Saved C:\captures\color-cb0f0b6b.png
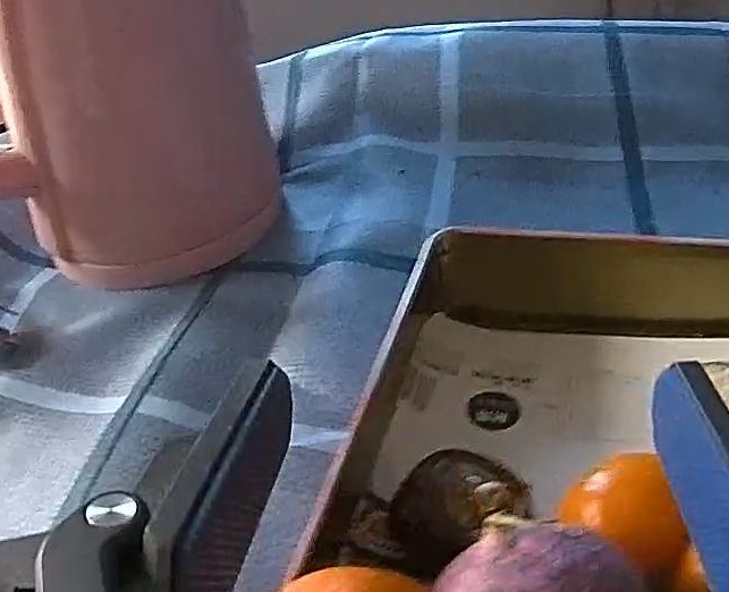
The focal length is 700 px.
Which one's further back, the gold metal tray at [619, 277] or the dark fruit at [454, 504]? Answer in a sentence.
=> Comparing the dark fruit at [454, 504] and the gold metal tray at [619, 277], the more distant object is the gold metal tray.
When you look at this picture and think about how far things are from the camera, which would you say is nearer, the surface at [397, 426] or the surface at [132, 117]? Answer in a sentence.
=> Of the surface at [397, 426] and the surface at [132, 117], the lower depth value goes to the surface at [397, 426].
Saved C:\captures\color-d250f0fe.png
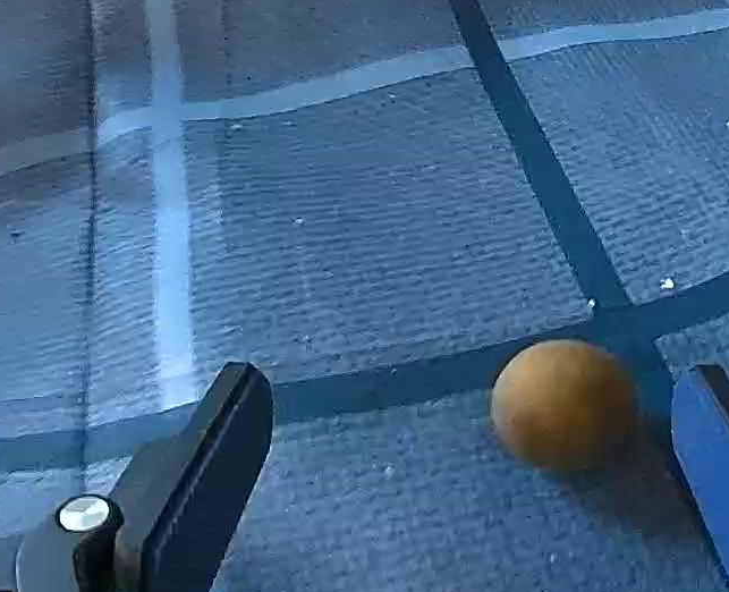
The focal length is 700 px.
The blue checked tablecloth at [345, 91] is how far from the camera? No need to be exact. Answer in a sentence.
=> The camera is separated from the blue checked tablecloth at [345, 91] by 210 mm.
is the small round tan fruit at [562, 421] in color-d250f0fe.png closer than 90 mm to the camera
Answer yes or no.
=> No
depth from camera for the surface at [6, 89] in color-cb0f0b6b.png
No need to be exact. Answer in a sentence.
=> Relative to the camera, the surface at [6, 89] in color-cb0f0b6b.png sits at a depth of 284 mm.
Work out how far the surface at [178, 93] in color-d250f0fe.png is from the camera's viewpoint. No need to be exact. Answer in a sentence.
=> The range from the camera to the surface at [178, 93] in color-d250f0fe.png is 216 mm.
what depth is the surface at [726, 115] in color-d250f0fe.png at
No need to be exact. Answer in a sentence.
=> The surface at [726, 115] in color-d250f0fe.png is at a depth of 184 mm.
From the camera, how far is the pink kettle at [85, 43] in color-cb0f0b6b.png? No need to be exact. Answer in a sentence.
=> Along the camera's viewing axis, the pink kettle at [85, 43] in color-cb0f0b6b.png is 273 mm out.
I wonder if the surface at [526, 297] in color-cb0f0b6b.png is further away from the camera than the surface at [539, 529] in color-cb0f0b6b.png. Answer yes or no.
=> Yes
